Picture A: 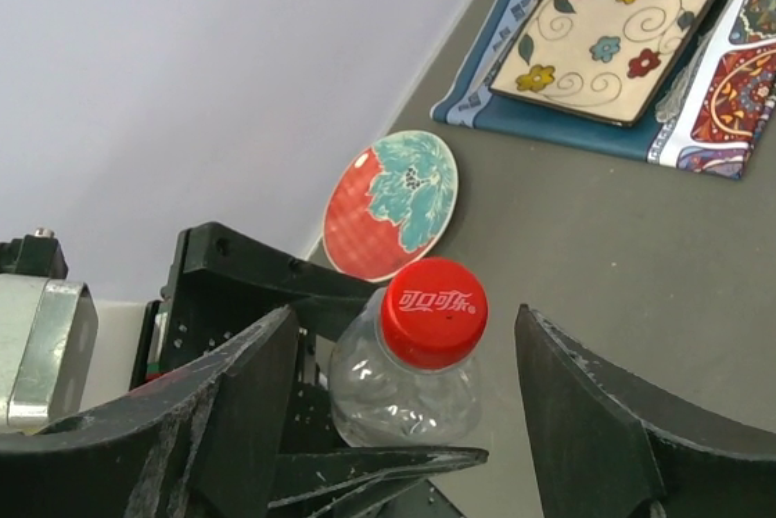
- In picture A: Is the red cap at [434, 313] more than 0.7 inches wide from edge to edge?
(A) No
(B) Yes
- (B) Yes
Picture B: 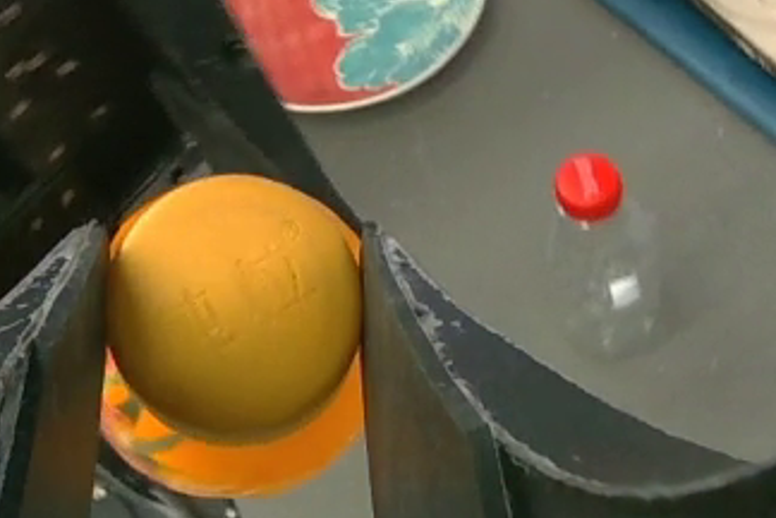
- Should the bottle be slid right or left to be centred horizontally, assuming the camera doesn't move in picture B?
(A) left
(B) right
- (A) left
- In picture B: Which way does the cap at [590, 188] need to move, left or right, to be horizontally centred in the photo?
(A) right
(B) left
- (B) left
